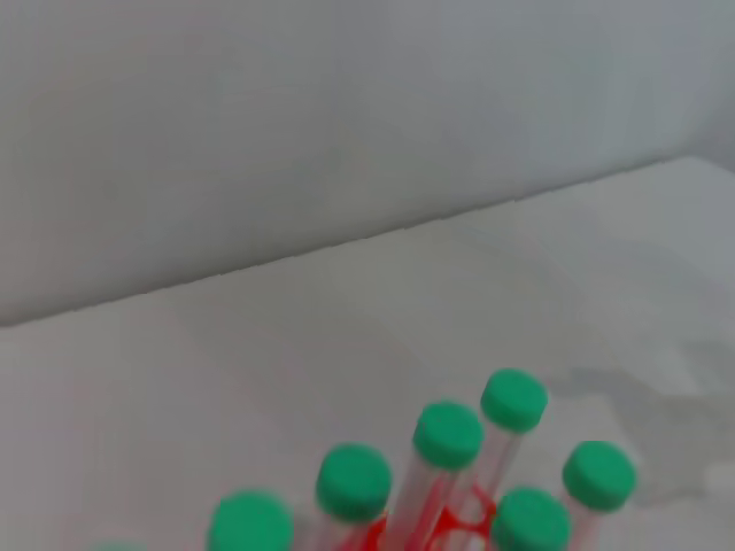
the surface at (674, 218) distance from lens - 64 cm
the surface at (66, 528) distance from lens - 35 cm
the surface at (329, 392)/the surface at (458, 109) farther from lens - The surface at (458, 109)
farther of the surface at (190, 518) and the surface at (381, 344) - The surface at (381, 344)
